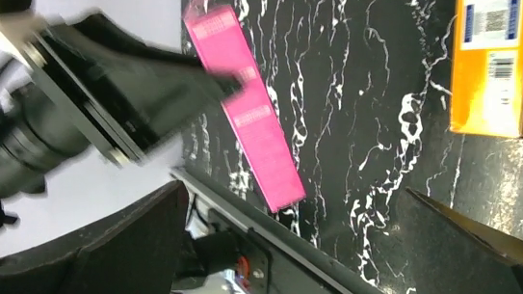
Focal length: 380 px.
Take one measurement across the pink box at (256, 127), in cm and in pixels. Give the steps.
Actual span ≈ 15.9 cm
Edge pixels: (207, 13), (289, 204)
Span in the image = √((289 - 207)² + (204 - 13)²) = 208 px
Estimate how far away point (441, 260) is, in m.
0.106
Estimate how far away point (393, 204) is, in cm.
36.2
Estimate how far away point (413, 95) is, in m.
0.331
